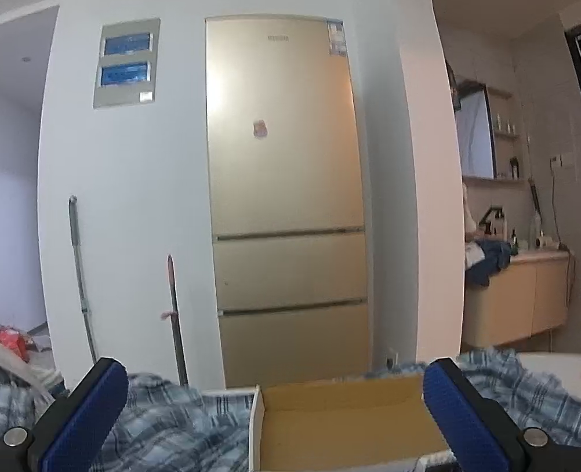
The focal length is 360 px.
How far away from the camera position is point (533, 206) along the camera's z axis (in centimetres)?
196.3

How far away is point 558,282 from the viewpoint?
1492 millimetres

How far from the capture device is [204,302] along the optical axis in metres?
1.650

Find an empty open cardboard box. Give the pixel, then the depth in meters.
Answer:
(347, 428), 0.392 meters

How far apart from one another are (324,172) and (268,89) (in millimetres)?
352

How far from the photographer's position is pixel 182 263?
1.631 meters

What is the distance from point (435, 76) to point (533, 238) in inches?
47.04

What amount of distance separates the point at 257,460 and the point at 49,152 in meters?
1.811

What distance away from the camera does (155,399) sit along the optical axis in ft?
1.460

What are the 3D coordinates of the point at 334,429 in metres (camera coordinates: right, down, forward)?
(0.057, 0.238, 0.392)

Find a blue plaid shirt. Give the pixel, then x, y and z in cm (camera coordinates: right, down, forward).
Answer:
(173, 451), at (-12.5, 23.1, 31.7)

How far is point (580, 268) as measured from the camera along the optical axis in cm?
156.7

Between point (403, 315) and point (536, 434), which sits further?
point (403, 315)

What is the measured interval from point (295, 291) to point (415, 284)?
0.535 m

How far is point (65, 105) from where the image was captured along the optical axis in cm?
150.1

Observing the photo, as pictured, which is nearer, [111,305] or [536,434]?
[536,434]

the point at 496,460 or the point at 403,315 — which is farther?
the point at 403,315

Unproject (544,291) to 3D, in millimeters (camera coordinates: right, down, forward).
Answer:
(1312, 264, 1478)

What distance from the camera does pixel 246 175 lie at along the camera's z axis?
1.164 m
